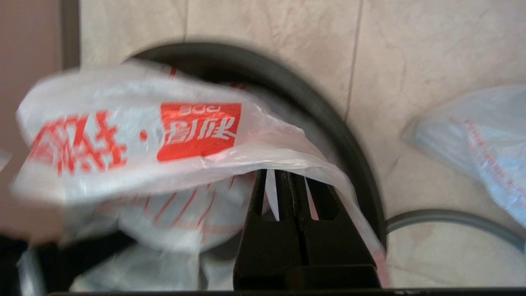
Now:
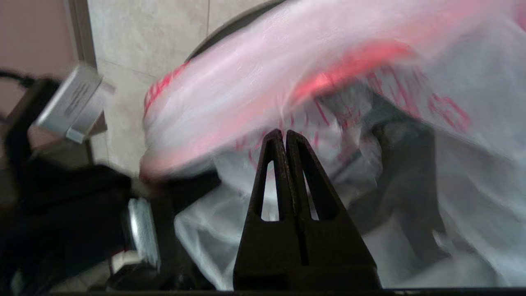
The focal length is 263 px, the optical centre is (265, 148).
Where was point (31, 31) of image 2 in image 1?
[24, 160]
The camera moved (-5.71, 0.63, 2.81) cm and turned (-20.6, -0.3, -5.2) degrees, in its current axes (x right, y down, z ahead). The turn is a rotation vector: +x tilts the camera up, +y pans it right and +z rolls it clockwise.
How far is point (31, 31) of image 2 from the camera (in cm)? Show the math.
Match in image 1: (24, 160)
Lens distortion: too large to triangulate
Depth by eye ~ 48.1 cm
